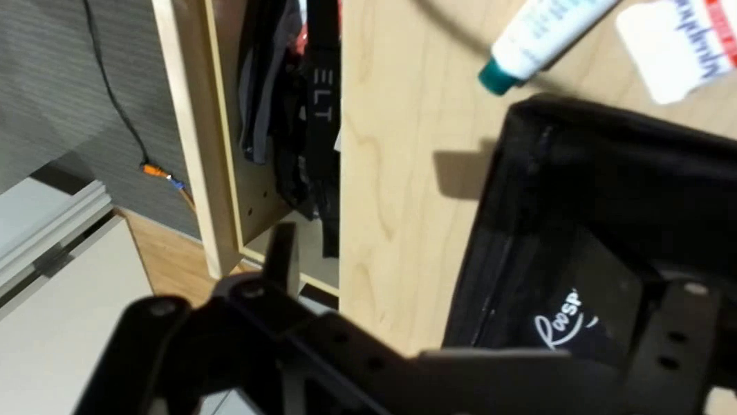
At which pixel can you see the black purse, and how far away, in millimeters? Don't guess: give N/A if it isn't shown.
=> <590, 206>, 166 mm
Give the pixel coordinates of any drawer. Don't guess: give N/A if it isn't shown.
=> <203, 116>
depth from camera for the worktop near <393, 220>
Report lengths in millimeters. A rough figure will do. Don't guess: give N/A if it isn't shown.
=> In this image, the depth of the worktop near <393, 220> is roughly 242 mm.
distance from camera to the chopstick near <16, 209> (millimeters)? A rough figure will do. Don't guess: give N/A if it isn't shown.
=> N/A
